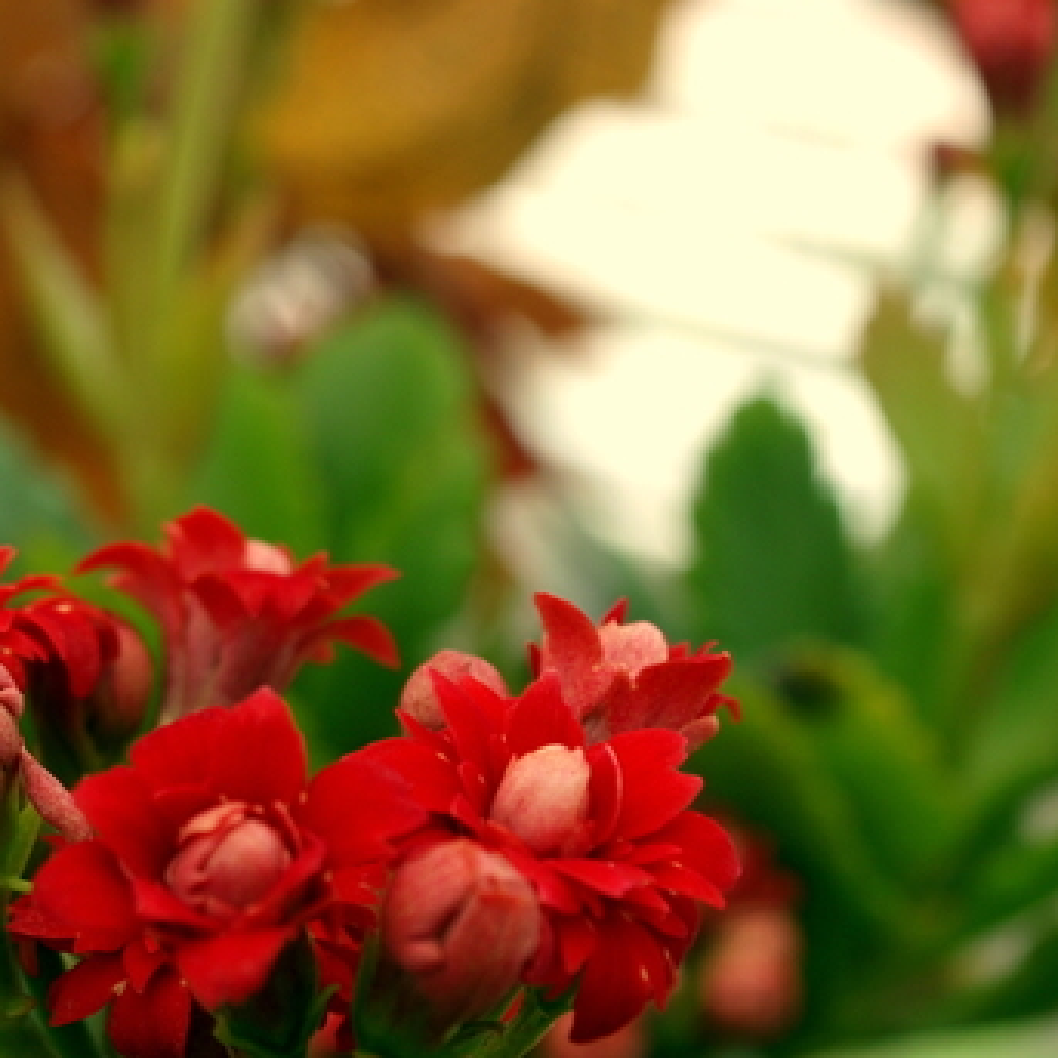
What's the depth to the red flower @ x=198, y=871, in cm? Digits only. 11.1
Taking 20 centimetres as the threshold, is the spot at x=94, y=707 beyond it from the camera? no
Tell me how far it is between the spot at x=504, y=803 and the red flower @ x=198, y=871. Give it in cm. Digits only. 1.3
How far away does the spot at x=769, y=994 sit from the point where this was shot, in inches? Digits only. 8.3
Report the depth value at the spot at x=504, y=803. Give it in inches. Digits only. 4.4
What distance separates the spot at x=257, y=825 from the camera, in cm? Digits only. 11.2
